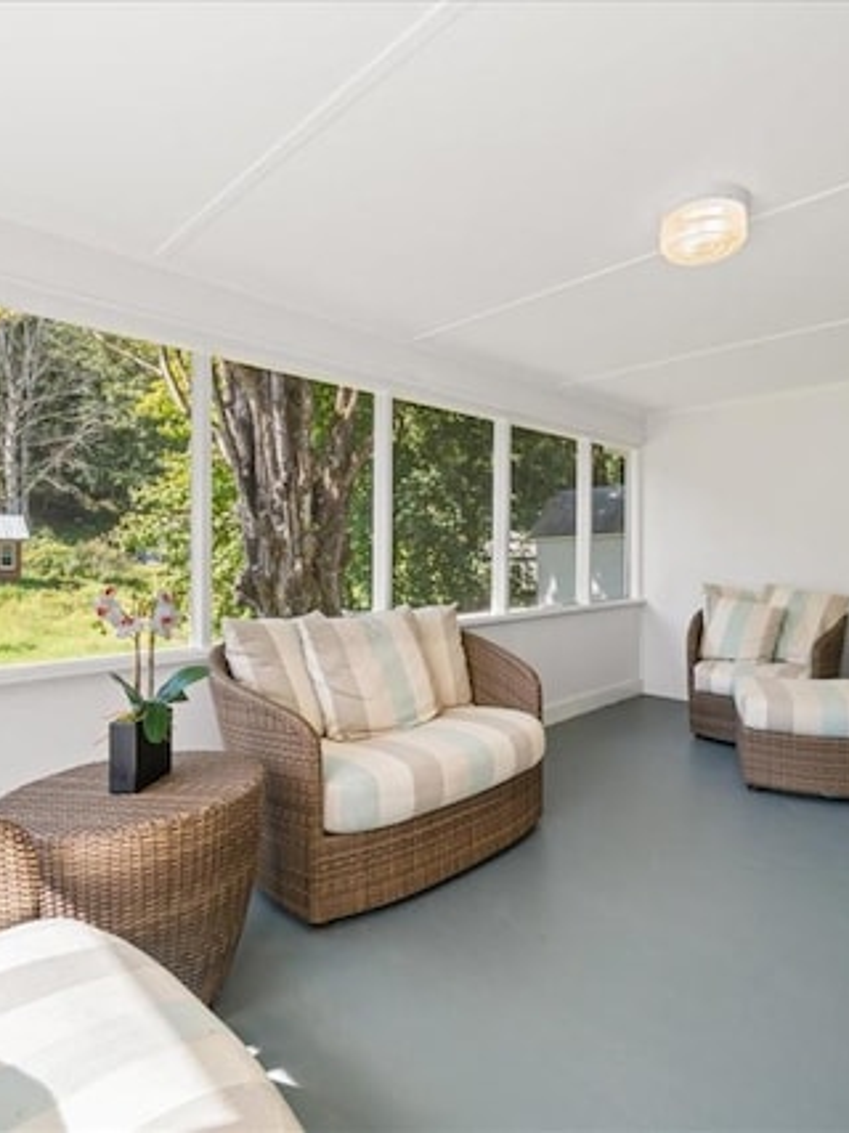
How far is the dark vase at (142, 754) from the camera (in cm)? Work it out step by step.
Endpoints: (130, 717), (130, 794)
True size ~ 20.3 cm
Size in pixels = 794 - 717 = 77 px
Focal length ~ 680 px
Depth = focal length * true size / size in pixels = 680 * 20.3 / 77 = 179.3 cm
